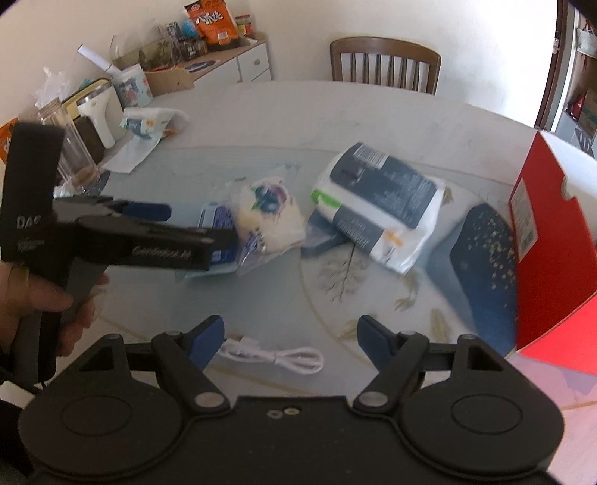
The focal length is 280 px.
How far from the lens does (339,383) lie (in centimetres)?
18.1

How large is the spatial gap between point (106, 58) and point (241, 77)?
1.668ft

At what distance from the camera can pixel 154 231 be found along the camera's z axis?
0.502ft

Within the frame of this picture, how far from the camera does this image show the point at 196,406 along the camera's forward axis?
0.05 m

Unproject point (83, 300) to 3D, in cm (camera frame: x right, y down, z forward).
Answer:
(-14.6, 3.1, 15.0)

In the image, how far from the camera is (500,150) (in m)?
0.34

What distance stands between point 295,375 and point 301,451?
0.15m

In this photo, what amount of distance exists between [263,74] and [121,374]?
49.84 inches

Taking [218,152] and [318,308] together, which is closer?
[318,308]

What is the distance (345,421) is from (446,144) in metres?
0.43

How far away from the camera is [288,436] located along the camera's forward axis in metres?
0.04

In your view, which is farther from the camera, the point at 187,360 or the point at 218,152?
the point at 218,152

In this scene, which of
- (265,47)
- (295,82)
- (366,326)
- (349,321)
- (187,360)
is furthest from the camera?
(265,47)

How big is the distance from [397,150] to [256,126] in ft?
0.75

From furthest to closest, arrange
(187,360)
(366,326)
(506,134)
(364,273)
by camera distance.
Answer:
(506,134)
(364,273)
(366,326)
(187,360)

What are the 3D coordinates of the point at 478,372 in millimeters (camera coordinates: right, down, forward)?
(49, 31, 57)

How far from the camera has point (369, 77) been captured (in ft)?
3.25

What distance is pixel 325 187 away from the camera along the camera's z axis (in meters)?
0.25

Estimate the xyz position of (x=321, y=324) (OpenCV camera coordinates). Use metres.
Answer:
(0.022, 0.053, 0.211)

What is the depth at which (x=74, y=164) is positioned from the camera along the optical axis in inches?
13.83

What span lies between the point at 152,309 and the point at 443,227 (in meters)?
0.30

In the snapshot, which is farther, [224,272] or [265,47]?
[265,47]

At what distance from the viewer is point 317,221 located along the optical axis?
0.902ft
